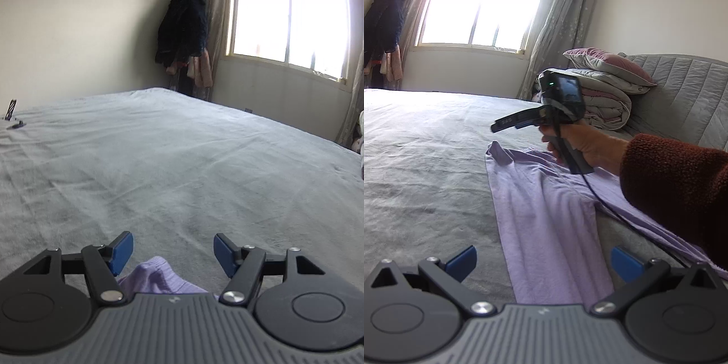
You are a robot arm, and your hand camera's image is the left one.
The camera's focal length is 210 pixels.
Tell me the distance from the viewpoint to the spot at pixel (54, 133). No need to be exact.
0.50 m
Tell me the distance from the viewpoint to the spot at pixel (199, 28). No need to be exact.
1.74 m
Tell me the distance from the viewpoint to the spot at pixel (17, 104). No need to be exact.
1.14 m
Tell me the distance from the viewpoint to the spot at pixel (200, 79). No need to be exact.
2.15 m
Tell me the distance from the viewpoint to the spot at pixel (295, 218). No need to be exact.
0.29 m
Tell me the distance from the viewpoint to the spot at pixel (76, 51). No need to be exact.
1.36 m
